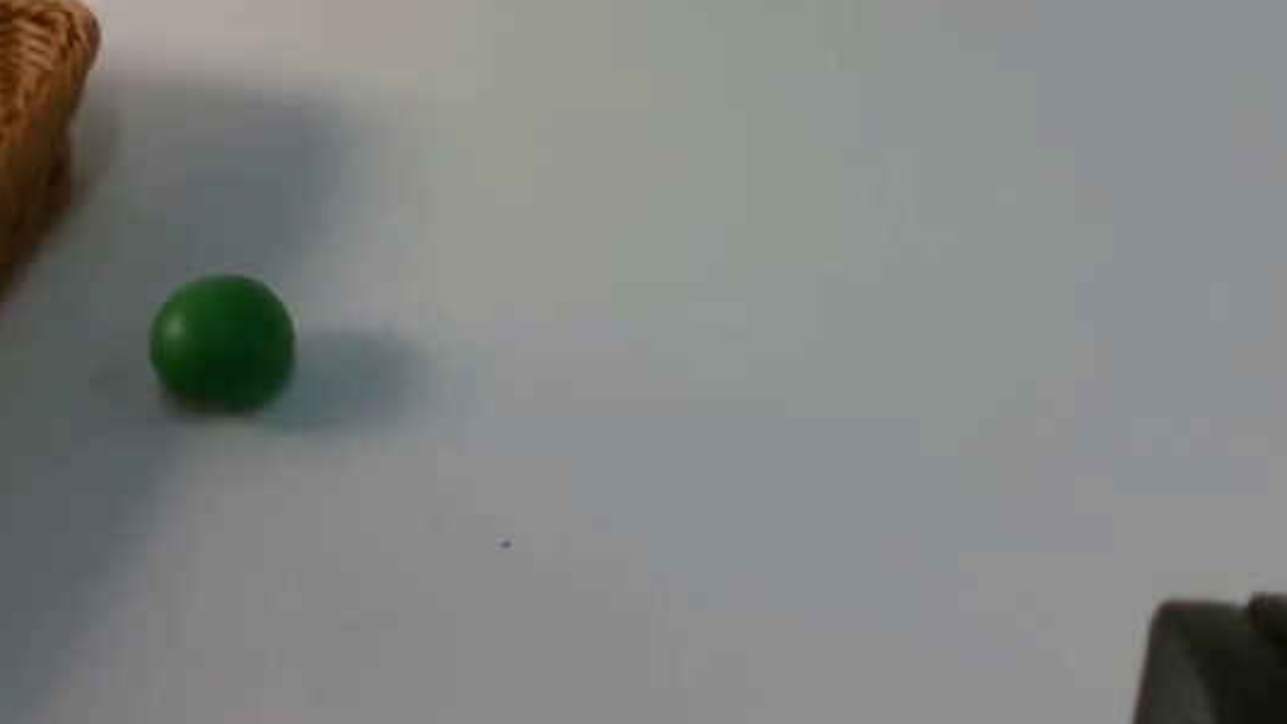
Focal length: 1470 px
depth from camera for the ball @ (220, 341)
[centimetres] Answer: 45.7 cm.
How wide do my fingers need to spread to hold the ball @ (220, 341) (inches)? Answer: 1.7 in.
